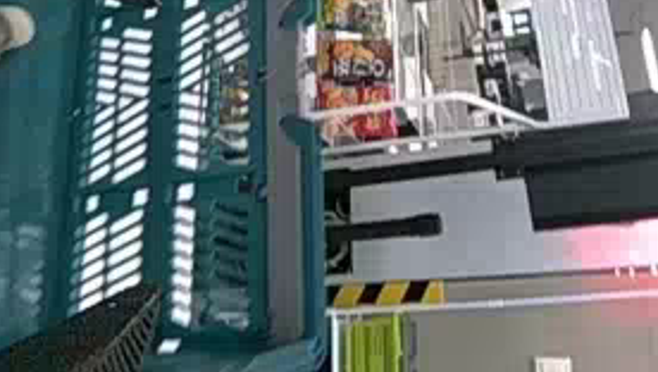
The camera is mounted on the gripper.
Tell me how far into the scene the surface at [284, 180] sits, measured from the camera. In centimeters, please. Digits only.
39.4
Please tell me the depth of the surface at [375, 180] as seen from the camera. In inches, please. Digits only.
56.9
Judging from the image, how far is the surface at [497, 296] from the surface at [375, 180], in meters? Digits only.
0.875
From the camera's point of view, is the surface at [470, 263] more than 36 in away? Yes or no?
Yes.
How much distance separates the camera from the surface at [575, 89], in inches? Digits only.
50.9
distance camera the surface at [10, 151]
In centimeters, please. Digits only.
44.1
